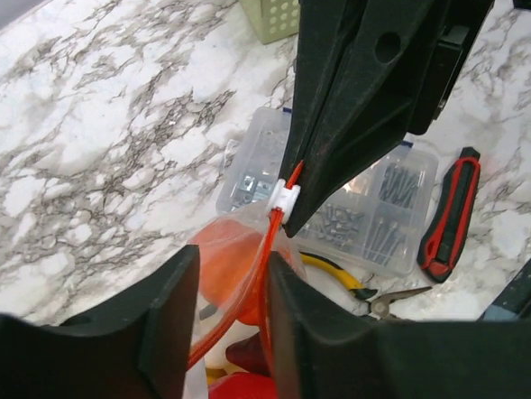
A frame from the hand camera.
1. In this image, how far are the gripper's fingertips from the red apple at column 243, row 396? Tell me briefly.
The gap is 0.094 m.
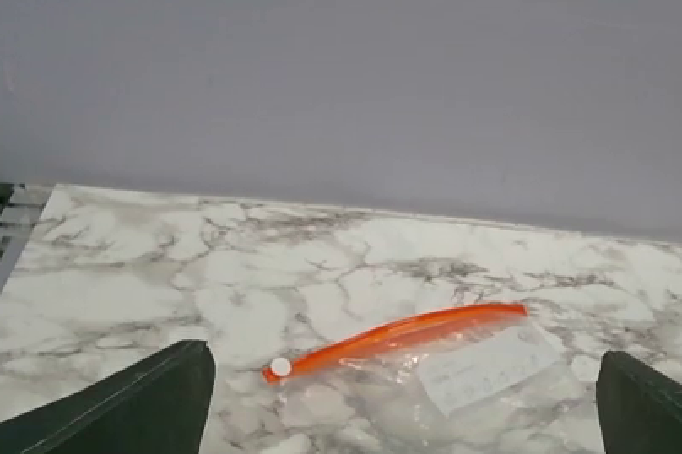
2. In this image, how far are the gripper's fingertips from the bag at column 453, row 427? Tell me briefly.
The gap is 0.408 m.
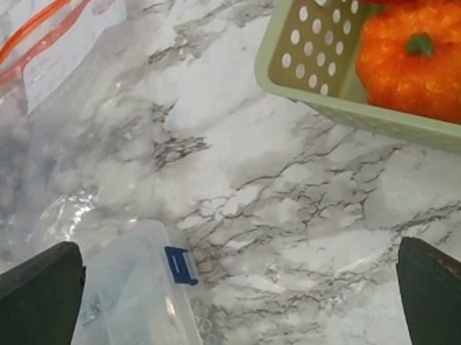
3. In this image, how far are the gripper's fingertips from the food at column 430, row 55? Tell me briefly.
The gap is 0.181 m.
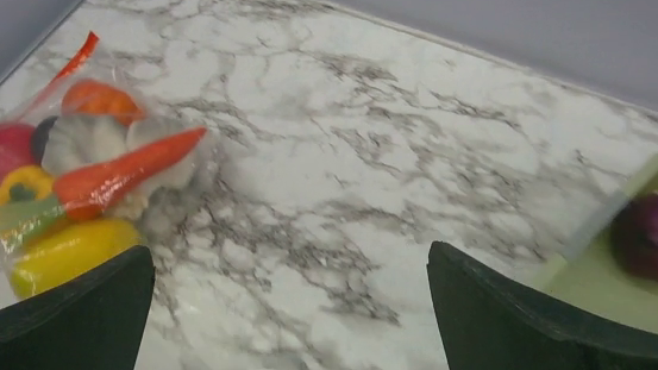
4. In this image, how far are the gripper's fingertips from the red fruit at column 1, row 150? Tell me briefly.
The gap is 0.403 m.
